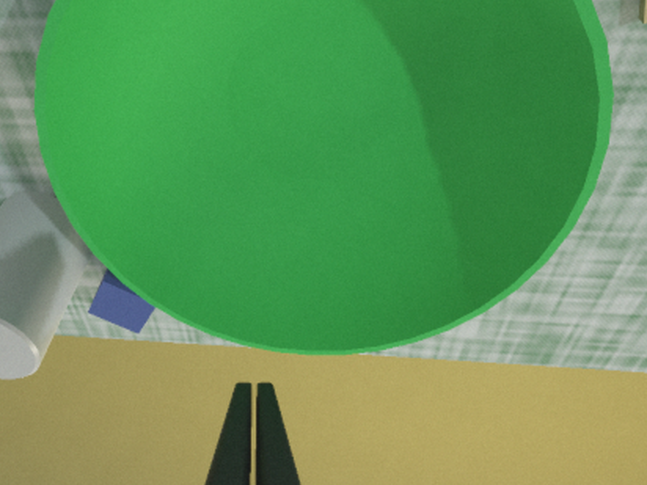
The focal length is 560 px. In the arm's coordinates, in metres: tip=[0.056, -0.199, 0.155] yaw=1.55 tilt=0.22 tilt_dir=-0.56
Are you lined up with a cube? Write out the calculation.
Cube: pixel (120, 305)
Spot straight below the gripper: (305, 61)
Error right in the image: about -0.078 m
Error up in the image: about -0.110 m
Image right, in the arm's axes = (cos(yaw), sin(yaw)) = (cos(1.55), sin(1.55)) = (0.021, 1.000)
Image up, in the arm's axes = (-sin(yaw), cos(yaw)) = (-1.000, 0.021)
Move = error right * image right + error up * image up = -0.078 * (0.021, 1.000) + (-0.110) * (-1.000, 0.021) = (0.108, -0.080) m
New position = tip + move = (0.056, -0.199) + (0.108, -0.080) = (0.164, -0.279) m
Length of the move = sqrt(0.108^2 + (-0.080)^2) = 0.134 m
Lined up (within 0.02 m)? 0.134 >= 0.02, so no
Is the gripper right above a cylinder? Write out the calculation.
Cylinder: pixel (10, 289)
Spot straight below the gripper: (305, 61)
Error right in the image: about -0.106 m
Error up in the image: about -0.071 m
Image right, in the arm's axes = (cos(yaw), sin(yaw)) = (cos(1.55), sin(1.55)) = (0.021, 1.000)
Image up, in the arm's axes = (-sin(yaw), cos(yaw)) = (-1.000, 0.021)
Move = error right * image right + error up * image up = -0.106 * (0.021, 1.000) + (-0.071) * (-1.000, 0.021) = (0.069, -0.107) m
New position = tip + move = (0.056, -0.199) + (0.069, -0.107) = (0.125, -0.306) m
Length of the move = sqrt(0.069^2 + (-0.107)^2) = 0.127 m
Lined up (within 0.02 m)? 0.127 >= 0.02, so no
